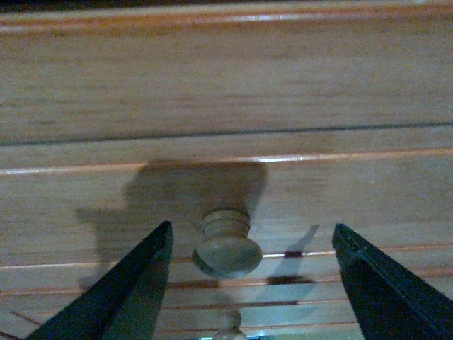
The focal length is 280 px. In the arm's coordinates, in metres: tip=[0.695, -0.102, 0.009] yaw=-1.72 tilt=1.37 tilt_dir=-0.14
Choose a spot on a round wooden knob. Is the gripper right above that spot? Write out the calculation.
Round wooden knob: pixel (228, 255)
Going straight down, the gripper lands at: (251, 233)
Gap right in the image ~ -0.008 m
Gap up in the image ~ -0.008 m
Image right, in the arm's axes = (cos(yaw), sin(yaw)) = (cos(-1.72), sin(-1.72)) = (-0.149, -0.989)
Image up, in the arm's axes = (-sin(yaw), cos(yaw)) = (0.989, -0.149)
Move = gap right * image right + gap up * image up = -0.008 * (-0.149, -0.989) + (-0.008) * (0.989, -0.149) = (-0.007, 0.009) m
Target = tip + move = (0.695, -0.102) + (-0.007, 0.009) = (0.688, -0.093) m
Length of the move = sqrt((-0.007)**2 + 0.009**2) = 0.011 m
Lined up (within 0.02 m)? 0.011 < 0.02, so yes
